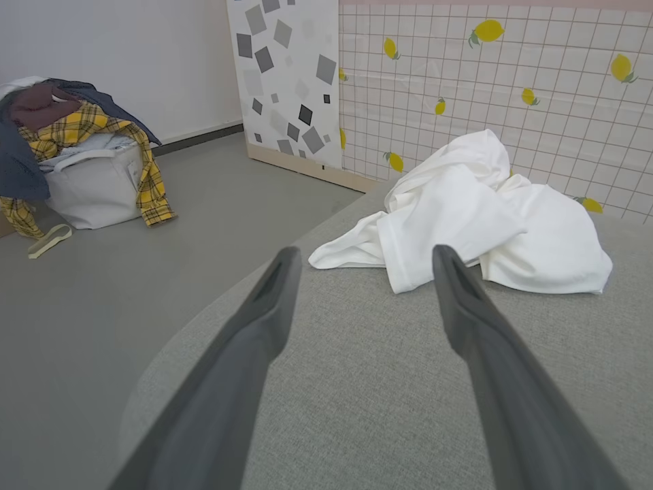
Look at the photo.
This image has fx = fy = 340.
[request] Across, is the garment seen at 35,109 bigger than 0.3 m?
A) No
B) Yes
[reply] A)
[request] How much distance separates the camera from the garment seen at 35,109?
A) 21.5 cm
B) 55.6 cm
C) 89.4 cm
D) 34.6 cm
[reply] C)
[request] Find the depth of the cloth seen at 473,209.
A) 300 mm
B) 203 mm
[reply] A)
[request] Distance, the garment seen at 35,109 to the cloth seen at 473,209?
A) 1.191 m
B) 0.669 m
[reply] A)
